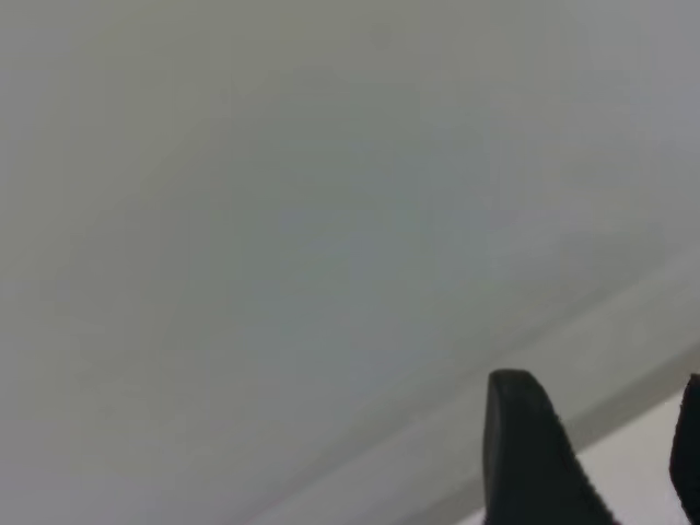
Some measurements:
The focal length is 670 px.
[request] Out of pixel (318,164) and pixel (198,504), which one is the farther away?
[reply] pixel (198,504)
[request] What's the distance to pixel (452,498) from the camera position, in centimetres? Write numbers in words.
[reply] forty-five centimetres
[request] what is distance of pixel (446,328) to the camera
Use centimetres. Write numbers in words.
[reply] forty-three centimetres
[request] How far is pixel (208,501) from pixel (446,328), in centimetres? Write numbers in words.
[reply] twenty centimetres
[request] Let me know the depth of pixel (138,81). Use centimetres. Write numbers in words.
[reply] thirty centimetres
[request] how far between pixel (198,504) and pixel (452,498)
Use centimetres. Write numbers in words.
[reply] seventeen centimetres
